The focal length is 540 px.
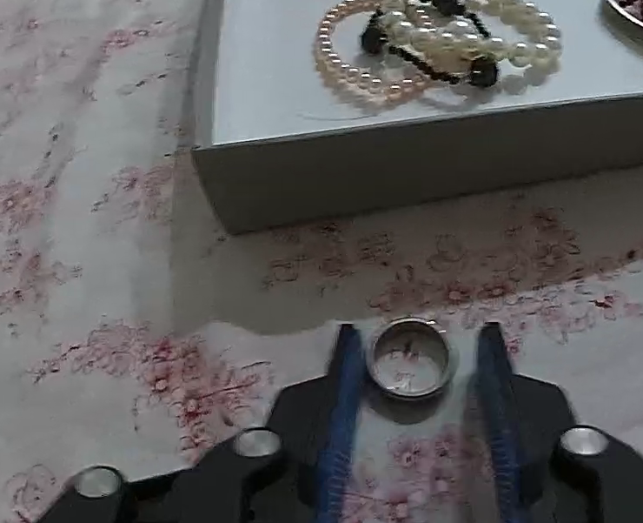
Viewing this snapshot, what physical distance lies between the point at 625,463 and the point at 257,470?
2.13 inches

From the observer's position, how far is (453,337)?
0.130 metres

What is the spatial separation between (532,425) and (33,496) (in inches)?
4.84

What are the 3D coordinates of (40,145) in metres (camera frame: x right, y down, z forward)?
(-0.117, -0.043, 0.194)

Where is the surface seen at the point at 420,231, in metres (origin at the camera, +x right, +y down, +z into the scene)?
(0.028, -0.008, 0.149)

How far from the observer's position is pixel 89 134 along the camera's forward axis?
19.3 cm

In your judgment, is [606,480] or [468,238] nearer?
[606,480]

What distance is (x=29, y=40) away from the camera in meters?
0.250

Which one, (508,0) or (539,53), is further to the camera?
(508,0)

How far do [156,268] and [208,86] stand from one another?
5.6 cm

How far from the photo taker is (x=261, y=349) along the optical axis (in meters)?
0.135

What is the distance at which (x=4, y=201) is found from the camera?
0.179 metres

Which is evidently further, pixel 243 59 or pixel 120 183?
pixel 243 59

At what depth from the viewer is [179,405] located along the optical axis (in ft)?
0.424

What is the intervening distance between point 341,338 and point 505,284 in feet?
0.155

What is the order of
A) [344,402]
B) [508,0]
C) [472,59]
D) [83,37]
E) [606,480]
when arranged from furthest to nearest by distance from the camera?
[83,37] > [508,0] > [472,59] > [344,402] > [606,480]

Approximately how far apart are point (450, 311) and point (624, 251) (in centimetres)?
5.5

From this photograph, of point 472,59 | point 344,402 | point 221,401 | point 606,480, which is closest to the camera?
point 606,480

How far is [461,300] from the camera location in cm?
13.5

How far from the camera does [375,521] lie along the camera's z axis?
0.108 metres

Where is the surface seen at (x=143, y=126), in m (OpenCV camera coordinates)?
(-0.068, -0.048, 0.190)

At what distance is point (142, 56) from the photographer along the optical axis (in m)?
0.219

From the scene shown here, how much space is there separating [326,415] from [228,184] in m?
0.070
